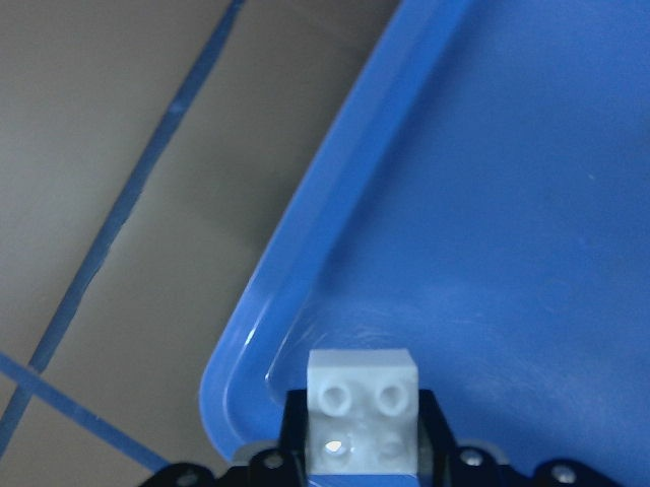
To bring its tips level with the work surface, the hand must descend 84 mm.
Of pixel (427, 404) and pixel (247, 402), pixel (247, 402) is lower.
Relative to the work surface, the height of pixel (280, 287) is 30 mm.
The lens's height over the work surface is 242 mm.
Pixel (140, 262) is 0 mm above the work surface.
